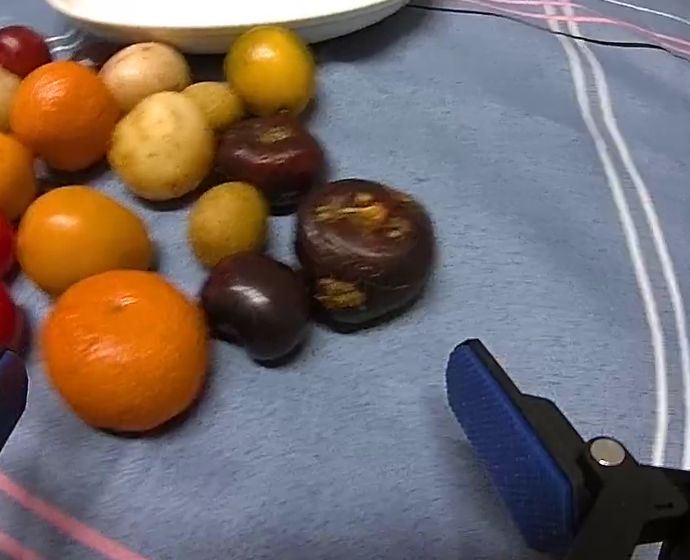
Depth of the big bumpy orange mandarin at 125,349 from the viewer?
~11.0 centimeters
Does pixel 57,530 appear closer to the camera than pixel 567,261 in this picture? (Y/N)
Y
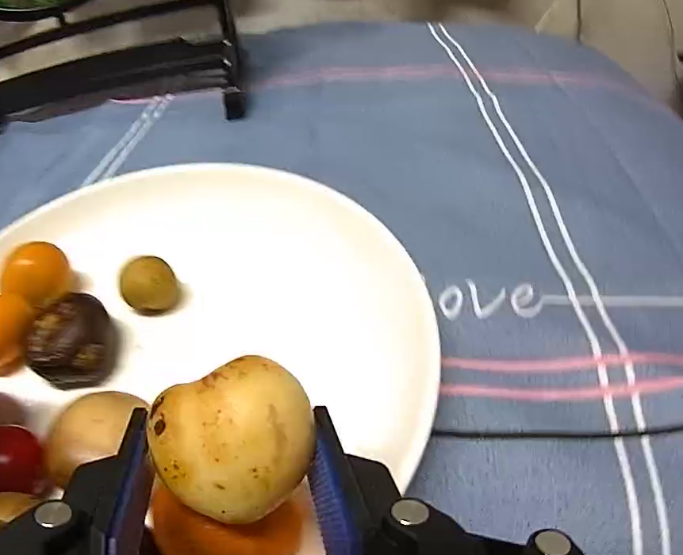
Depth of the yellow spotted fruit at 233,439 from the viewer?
~9.6 centimeters
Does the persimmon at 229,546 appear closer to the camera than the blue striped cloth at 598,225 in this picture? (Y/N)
Y
